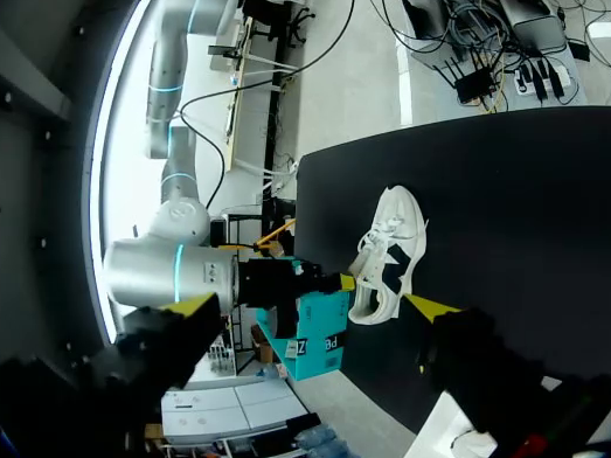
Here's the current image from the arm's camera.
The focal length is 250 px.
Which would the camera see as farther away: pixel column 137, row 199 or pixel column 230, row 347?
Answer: pixel column 230, row 347
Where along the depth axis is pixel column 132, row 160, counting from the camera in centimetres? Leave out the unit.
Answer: 250
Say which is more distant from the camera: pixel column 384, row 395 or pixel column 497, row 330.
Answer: pixel column 384, row 395
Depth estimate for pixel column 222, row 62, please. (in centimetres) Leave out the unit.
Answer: 279
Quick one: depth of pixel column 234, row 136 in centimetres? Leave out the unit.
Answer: 264
